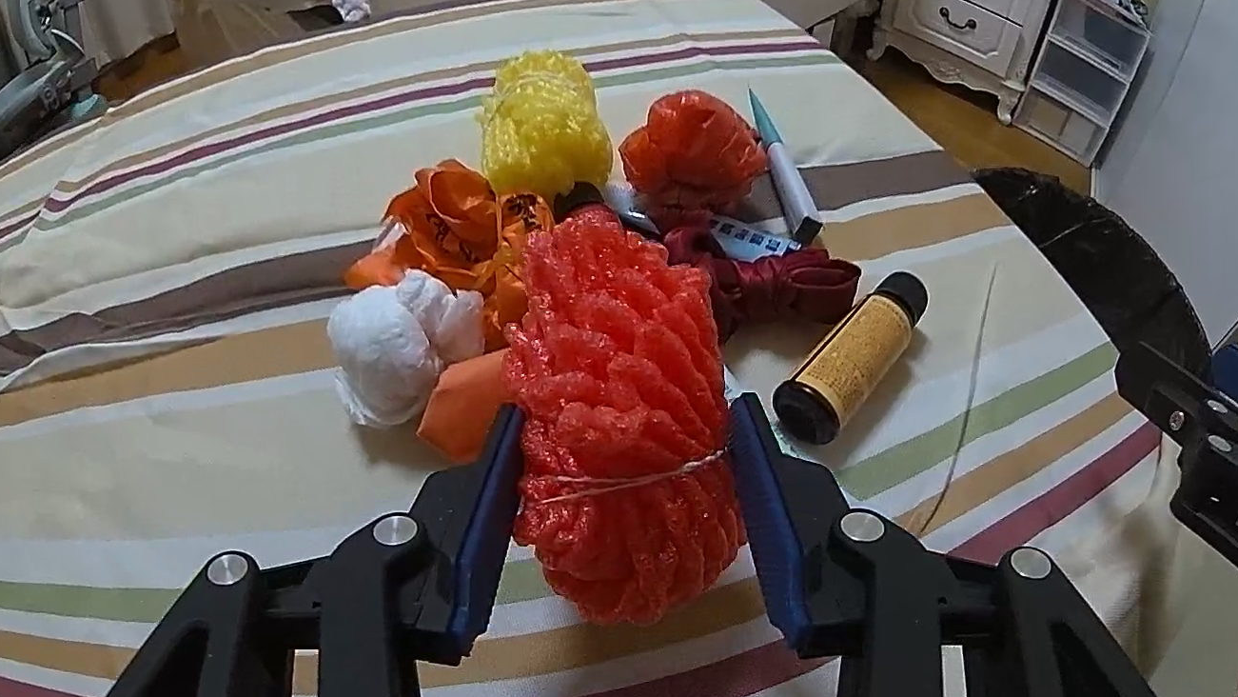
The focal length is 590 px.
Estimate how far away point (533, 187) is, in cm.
21.1
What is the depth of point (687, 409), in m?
0.10
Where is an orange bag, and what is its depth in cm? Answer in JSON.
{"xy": [458, 224], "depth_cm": 18.1}
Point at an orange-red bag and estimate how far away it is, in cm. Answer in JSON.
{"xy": [692, 149], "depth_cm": 20.6}
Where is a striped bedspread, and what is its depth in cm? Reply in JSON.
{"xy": [142, 318], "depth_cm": 18.9}
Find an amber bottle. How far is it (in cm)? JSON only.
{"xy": [852, 359], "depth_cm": 16.5}
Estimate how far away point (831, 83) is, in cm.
32.1
